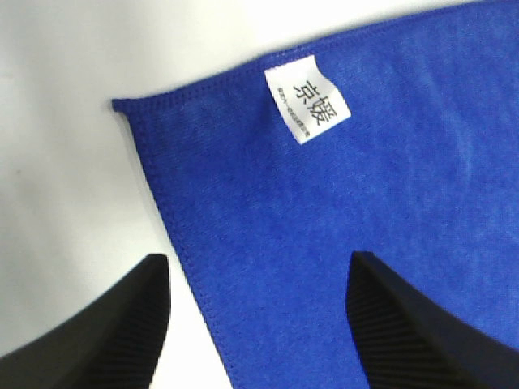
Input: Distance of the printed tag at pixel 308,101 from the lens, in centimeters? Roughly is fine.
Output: 17
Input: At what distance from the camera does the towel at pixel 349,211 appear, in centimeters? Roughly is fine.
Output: 20
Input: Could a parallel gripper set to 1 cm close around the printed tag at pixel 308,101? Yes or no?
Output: no
